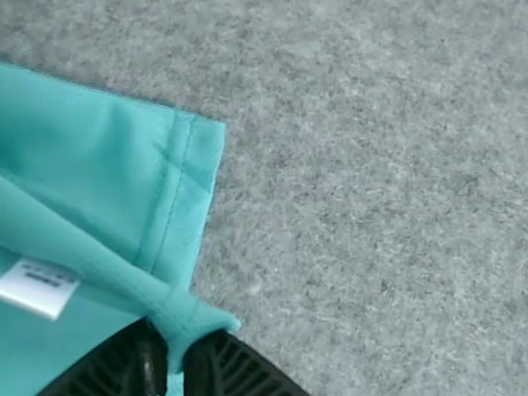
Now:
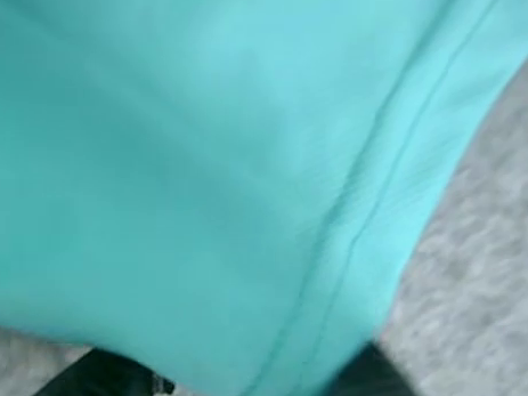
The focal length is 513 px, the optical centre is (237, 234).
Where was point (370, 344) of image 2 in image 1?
on the gripper
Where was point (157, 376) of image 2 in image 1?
on the gripper
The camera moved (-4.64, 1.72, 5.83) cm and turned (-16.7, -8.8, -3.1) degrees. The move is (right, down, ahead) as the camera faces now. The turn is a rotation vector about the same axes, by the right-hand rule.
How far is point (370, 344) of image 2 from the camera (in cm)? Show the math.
Match in image 1: it moves with the camera, so can't triangulate
Depth by eye ≈ 11.0 cm
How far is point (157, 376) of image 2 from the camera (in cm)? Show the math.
Match in image 1: it moves with the camera, so can't triangulate
Depth by eye ≈ 11.4 cm
